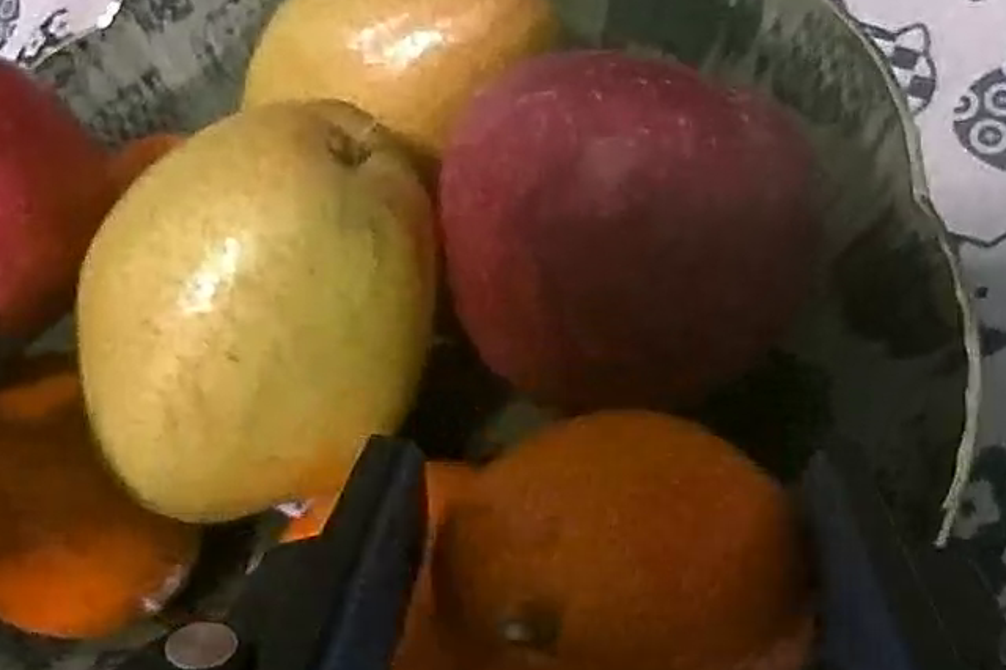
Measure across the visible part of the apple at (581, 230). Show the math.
Physical size ≈ 6.2 cm
Opposite edges: (442, 230), (819, 230)
Apparent size = 819 − 442 = 377 px
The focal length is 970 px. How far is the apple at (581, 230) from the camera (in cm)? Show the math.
Distance = focal length × physical size / apparent size = 970 × 6.2 / 377 = 16.0 cm
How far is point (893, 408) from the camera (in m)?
0.15
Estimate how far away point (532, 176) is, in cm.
15.1
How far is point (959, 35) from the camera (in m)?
0.22
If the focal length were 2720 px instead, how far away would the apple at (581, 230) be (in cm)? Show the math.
Distance = focal length × physical size / apparent size = 2720 × 6.2 / 377 = 44.7 cm
